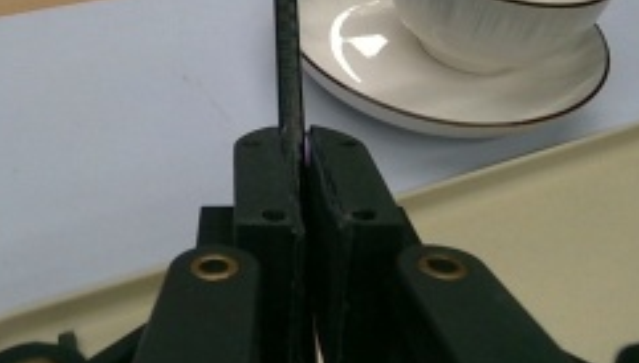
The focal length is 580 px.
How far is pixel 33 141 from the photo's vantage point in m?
0.267

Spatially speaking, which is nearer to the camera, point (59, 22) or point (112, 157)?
point (112, 157)

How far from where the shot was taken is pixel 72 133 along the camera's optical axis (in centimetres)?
27.3

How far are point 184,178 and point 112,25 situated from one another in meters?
0.137

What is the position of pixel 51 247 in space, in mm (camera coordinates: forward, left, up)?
(229, 112, -28)

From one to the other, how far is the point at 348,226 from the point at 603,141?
265 mm

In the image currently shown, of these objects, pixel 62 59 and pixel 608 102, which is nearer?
pixel 62 59

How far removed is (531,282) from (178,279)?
0.214 meters

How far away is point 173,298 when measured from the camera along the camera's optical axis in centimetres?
6.4

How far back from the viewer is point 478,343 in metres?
0.061

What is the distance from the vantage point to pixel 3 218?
0.769ft

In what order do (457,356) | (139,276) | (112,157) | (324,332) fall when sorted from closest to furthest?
(457,356) < (324,332) < (139,276) < (112,157)

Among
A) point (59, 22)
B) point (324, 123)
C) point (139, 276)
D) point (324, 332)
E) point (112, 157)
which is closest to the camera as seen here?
point (324, 332)

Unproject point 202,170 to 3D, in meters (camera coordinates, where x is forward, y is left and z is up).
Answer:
(0.270, 0.056, 0.005)

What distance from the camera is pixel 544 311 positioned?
9.63 inches

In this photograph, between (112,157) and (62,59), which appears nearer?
(112,157)

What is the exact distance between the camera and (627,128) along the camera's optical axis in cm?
31.0

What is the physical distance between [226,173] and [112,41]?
126 mm

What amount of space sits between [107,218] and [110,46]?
13.0 cm

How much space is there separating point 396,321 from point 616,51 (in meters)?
0.367

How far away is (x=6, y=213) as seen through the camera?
23.7 centimetres

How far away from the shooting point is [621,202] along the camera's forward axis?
291 millimetres

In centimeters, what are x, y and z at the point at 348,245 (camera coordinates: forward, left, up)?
(7.8, -0.3, -0.8)
